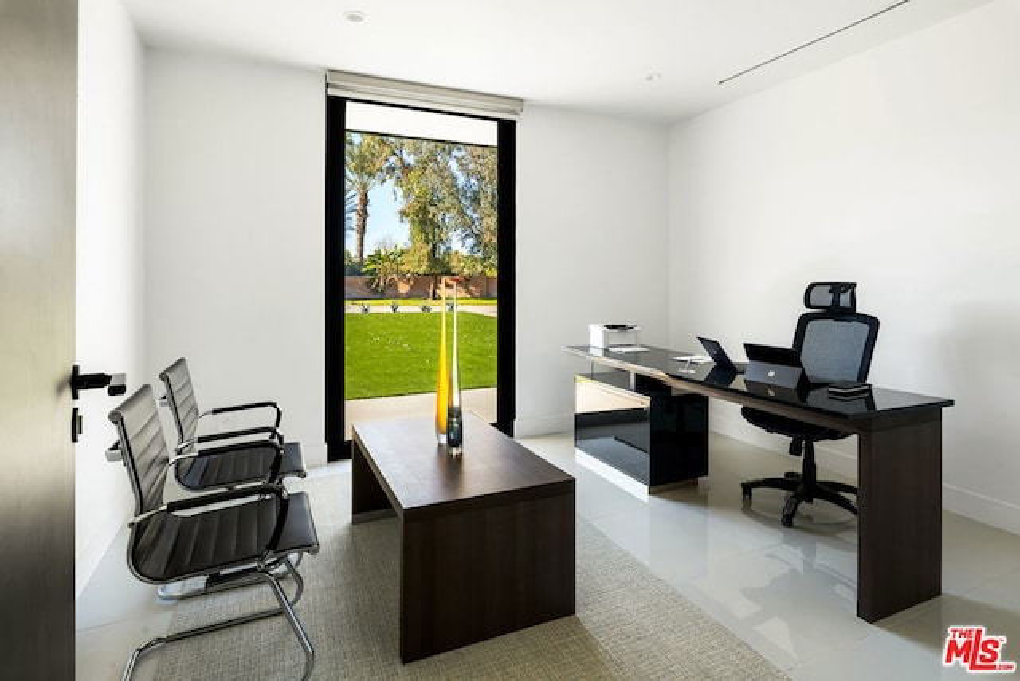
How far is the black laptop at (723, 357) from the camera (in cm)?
306.2
